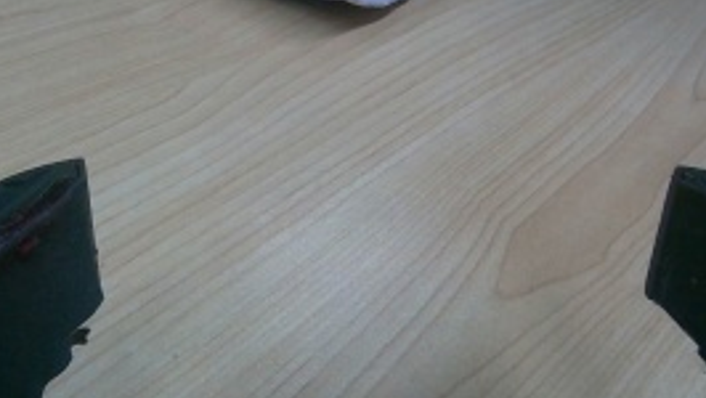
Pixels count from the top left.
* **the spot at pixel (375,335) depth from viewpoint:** 142 millimetres
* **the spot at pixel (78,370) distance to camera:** 129 millimetres
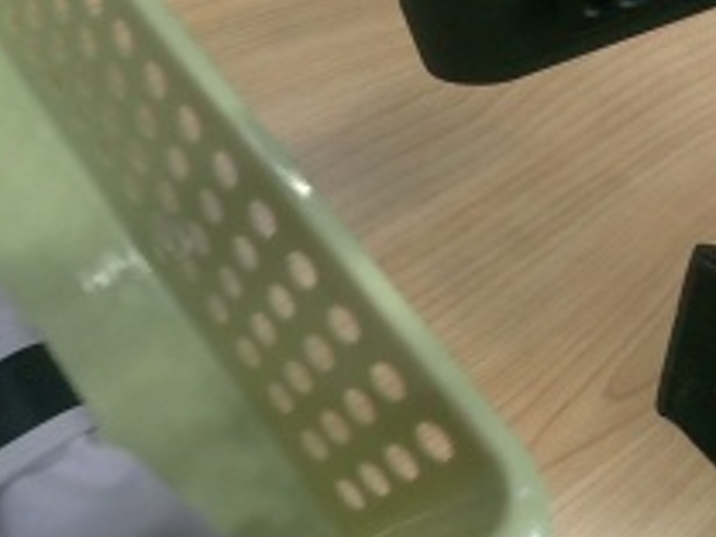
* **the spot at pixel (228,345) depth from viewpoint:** 208 millimetres
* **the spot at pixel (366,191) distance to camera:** 270 millimetres
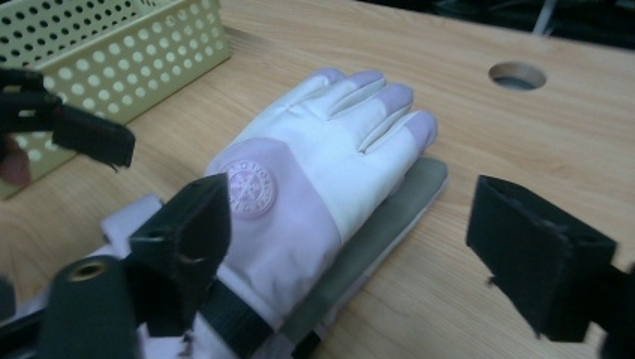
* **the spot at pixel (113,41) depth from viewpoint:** 281 millimetres
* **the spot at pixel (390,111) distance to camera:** 199 millimetres
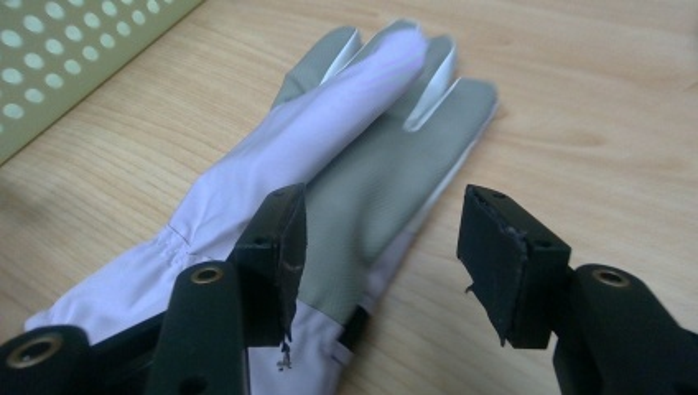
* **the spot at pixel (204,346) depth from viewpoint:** 50 millimetres
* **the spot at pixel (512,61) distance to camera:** 228 millimetres
